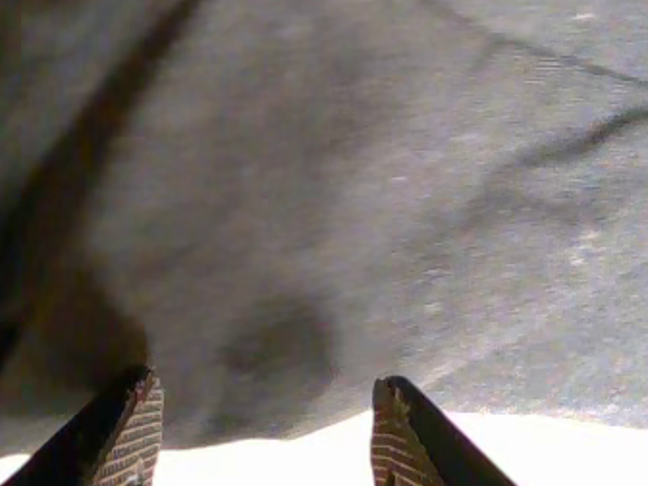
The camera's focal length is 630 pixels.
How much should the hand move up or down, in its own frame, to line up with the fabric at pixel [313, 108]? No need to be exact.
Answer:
Move the gripper 4 centimeters up.
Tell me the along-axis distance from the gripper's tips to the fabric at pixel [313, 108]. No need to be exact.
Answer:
About 3 centimeters along the axis.
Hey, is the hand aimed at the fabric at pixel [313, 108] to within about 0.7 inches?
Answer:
nope
